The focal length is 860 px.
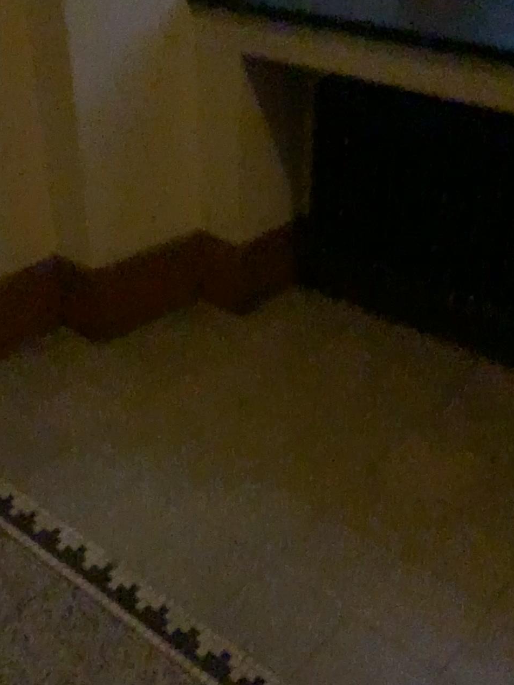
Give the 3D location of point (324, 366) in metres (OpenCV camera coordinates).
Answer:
(0.19, 0.07, 2.41)

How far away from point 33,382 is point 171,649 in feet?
3.17

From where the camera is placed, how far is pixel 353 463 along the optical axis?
6.80ft

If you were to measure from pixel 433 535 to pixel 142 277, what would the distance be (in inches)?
45.8

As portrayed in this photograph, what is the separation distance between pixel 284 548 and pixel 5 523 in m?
0.61

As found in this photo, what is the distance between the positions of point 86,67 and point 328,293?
1020 mm

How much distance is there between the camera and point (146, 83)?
2305 millimetres

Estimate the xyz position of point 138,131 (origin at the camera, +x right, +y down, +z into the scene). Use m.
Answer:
(-0.32, -0.58, 2.35)

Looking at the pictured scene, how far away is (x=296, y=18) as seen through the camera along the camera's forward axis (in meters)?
2.32

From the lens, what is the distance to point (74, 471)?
2.03 meters

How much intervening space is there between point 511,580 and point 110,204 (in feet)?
4.66

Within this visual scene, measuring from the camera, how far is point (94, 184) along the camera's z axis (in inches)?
93.0

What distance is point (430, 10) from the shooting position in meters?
2.70

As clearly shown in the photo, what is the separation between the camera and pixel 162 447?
6.94ft

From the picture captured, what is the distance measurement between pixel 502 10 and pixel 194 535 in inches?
70.3

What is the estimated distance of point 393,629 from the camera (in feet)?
5.49

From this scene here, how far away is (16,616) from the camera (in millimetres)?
1676

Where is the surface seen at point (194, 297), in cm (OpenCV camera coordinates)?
(-19, -14, 269)
